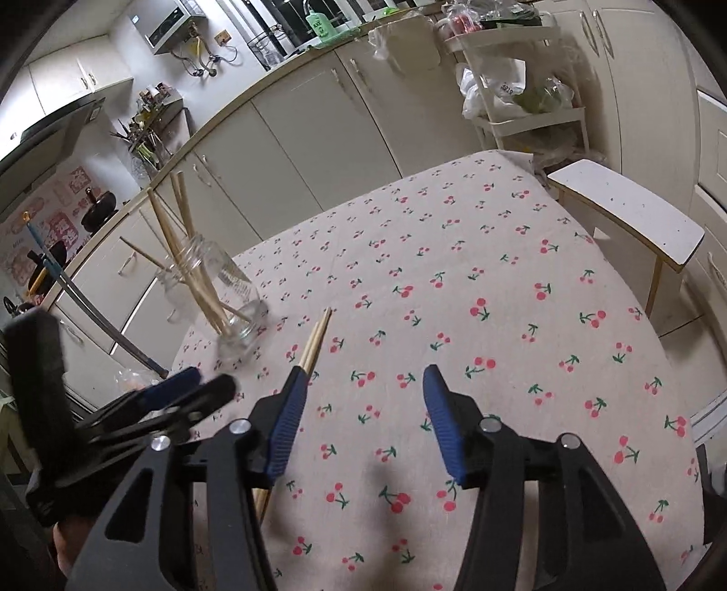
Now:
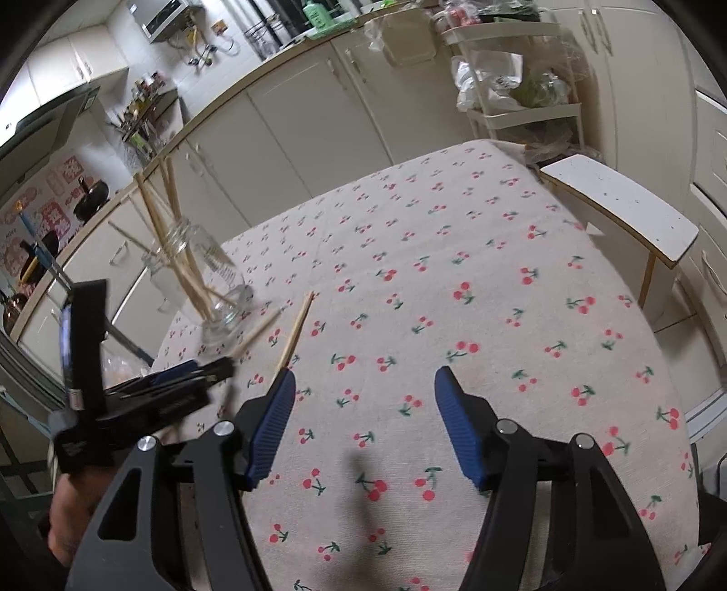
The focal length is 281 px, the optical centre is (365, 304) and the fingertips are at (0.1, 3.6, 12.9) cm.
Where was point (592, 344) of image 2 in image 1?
[604, 357]
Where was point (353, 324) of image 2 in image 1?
[372, 340]
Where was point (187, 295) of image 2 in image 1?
[202, 310]
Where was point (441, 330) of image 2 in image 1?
[459, 346]
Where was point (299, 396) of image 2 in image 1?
[320, 411]
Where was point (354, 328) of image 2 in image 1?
[373, 344]
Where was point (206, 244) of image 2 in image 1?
[220, 260]
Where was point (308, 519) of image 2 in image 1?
[332, 532]
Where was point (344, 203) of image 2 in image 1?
[356, 217]
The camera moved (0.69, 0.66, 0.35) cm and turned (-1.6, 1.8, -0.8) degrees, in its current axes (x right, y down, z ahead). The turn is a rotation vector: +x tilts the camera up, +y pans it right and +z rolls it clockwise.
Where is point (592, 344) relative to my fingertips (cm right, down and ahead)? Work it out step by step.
In image 1: (604, 357)
Lens distortion: too large to triangulate
Depth by eye: about 11.1 cm
Right of the camera: about 12.0 cm
Down from the camera: about 2.1 cm
Offset = (right, down, depth) - fingertips = (12.0, 2.1, 11.1) - (0.1, 3.6, 12.9) = (11.9, -1.5, -1.8) cm
Between the fingers? no
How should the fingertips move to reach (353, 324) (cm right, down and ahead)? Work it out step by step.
In image 1: (372, 340)
Lens distortion: small
Without the rotation = (372, 340) rotated by (1.6, -1.8, 0.8) degrees = (363, 332)
Shift in x = 363 - 353 = 10 px
Pixels from centre = 363 - 365 = -2 px
Depth = (focal length * move right - pixels from centre * move ahead) / shift = (281 * 0.69 - (-2) * 0.35) / 10 = (193.89 - (-0.7)) / 10 = 194.59 / 10 = 19.5 cm
Right of the camera = (x - centre x) * depth / focal length = (353 - 365) * 19.5 / 281 = -0.8 cm
Down from the camera = (y - centre y) * depth / focal length = (324 - 304) * 19.5 / 281 = 1.4 cm
Offset = (right, down, depth) - fingertips = (-0.8, 1.4, 19.5) - (0.1, 3.6, 12.9) = (-0.9, -2.2, 6.6) cm
Between the fingers? no
